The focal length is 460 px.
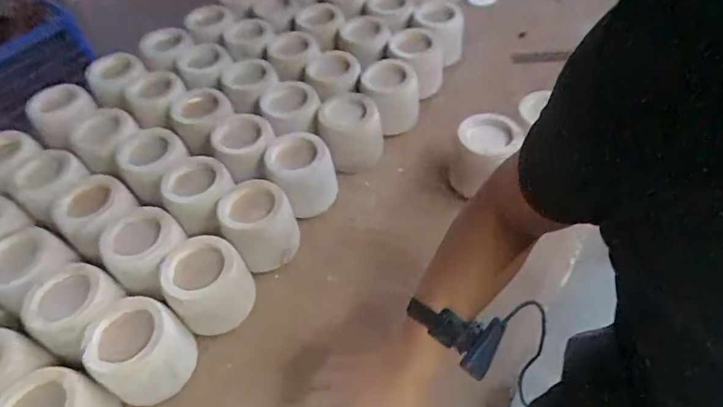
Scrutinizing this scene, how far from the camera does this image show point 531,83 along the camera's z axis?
1.299m

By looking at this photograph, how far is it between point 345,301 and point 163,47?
672mm

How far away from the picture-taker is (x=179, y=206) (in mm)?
803

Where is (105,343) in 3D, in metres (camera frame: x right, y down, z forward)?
(-0.386, 0.210, 0.695)

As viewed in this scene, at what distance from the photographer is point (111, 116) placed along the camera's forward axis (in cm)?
96.2

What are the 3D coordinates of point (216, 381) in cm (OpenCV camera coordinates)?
(-22.7, 27.8, 72.6)

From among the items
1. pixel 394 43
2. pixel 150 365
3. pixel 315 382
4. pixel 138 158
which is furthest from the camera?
pixel 394 43

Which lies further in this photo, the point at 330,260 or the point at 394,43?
the point at 394,43

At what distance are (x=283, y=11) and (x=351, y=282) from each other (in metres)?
0.767

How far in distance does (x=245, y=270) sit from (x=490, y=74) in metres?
0.826

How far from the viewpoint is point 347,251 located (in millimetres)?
885

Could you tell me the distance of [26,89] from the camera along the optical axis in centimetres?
158.3

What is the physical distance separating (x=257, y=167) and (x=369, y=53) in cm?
43.4

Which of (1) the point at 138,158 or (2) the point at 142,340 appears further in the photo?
(1) the point at 138,158

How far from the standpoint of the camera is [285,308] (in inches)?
32.85

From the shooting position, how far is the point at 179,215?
0.806m

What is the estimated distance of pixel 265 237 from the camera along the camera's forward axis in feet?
2.549

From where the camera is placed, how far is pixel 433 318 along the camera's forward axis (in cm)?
50.5

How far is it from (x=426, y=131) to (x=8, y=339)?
85.8 centimetres

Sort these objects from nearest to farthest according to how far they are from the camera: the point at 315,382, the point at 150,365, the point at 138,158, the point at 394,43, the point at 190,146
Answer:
1. the point at 315,382
2. the point at 150,365
3. the point at 138,158
4. the point at 190,146
5. the point at 394,43

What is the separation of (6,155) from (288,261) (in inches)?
22.86

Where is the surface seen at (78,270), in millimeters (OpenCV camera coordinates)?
(-445, 106, 724)

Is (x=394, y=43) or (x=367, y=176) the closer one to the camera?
(x=367, y=176)
